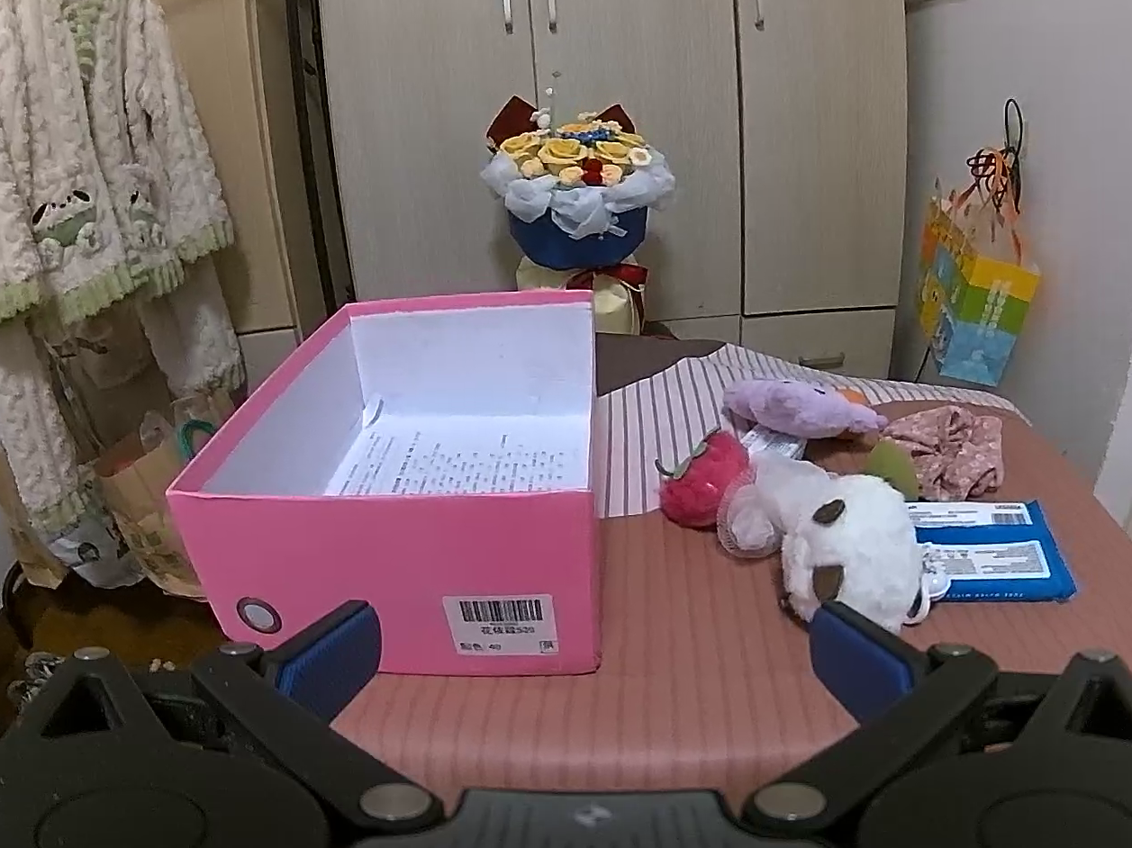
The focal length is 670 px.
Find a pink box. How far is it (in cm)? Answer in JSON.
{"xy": [412, 465], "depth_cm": 51.0}
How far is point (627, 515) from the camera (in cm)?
45.0
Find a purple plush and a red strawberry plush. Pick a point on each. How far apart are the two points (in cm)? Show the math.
Purple plush: pixel (793, 409), depth ≈ 45.3 cm
Red strawberry plush: pixel (693, 490), depth ≈ 41.4 cm
Gap in the image plane ≈ 9.4 cm
Depth gap = 45.3 − 41.4 = 3.9 cm
Distance = √(gap in the image plane² + depth gap²) = √(9.4² + 3.9²) = 10.2 cm
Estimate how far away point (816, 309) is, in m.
1.268
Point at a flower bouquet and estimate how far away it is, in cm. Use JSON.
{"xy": [578, 184], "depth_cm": 85.1}
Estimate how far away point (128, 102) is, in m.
0.837
